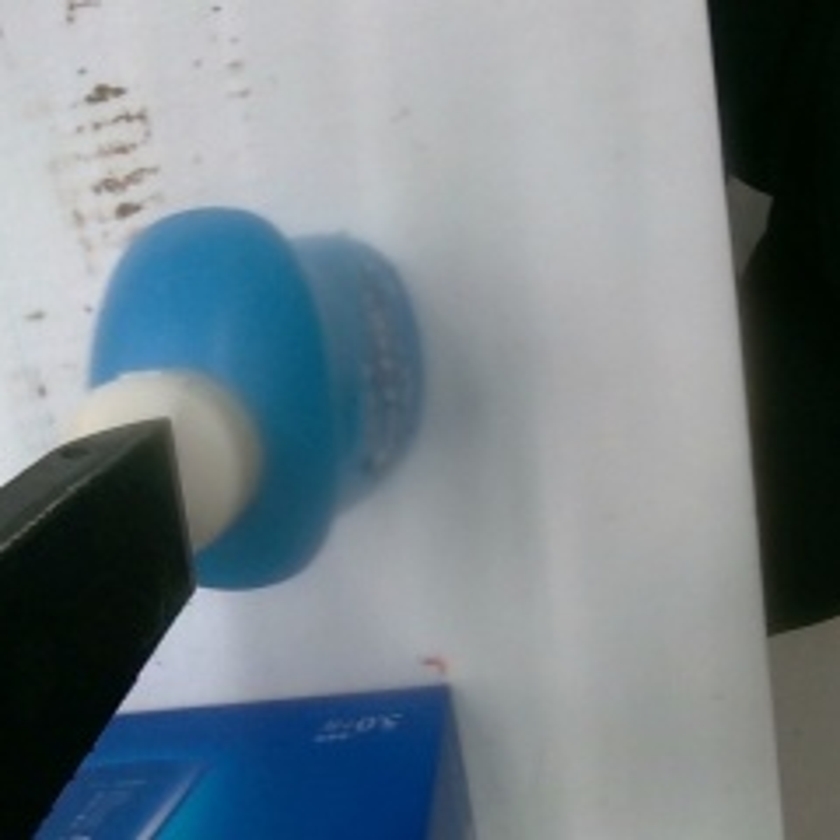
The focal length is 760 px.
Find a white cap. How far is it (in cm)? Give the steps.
Location: (218, 446)
Endpoints: (110, 383), (248, 501)
Size in pixels = √((248 - 110)² + (501 - 383)²) = 182 px
Physical size ≈ 3.1 cm
Distance = focal length · physical size / size in pixels = 760 · 3.1 / 182 = 12.9 cm
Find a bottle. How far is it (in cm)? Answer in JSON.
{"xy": [257, 341], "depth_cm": 15.2}
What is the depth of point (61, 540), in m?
0.073
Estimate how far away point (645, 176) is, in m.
0.299
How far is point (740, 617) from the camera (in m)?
0.326
